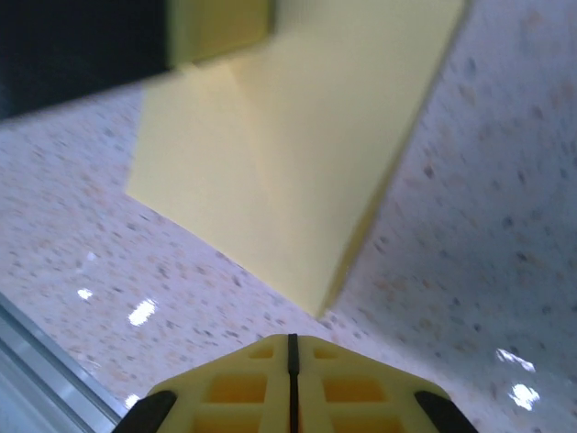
the spot at pixel (199, 338) range from camera:
14.7 cm.
closer to viewer the spot at pixel (279, 78) vs the spot at pixel (238, 319):
The spot at pixel (279, 78).
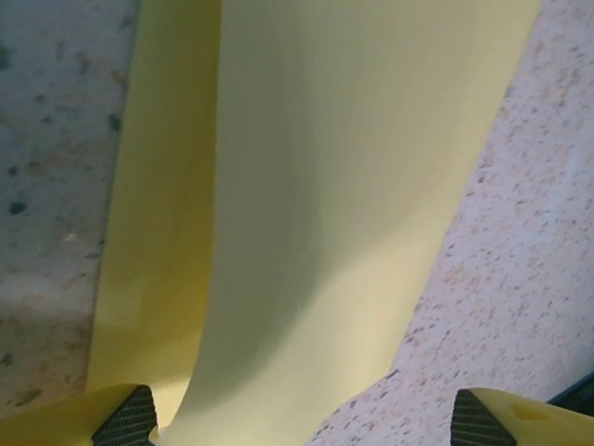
the spot at pixel (227, 302) range from camera:
10.3 cm.
closer to viewer the spot at pixel (32, 215) vs the spot at pixel (303, 117):
The spot at pixel (32, 215).
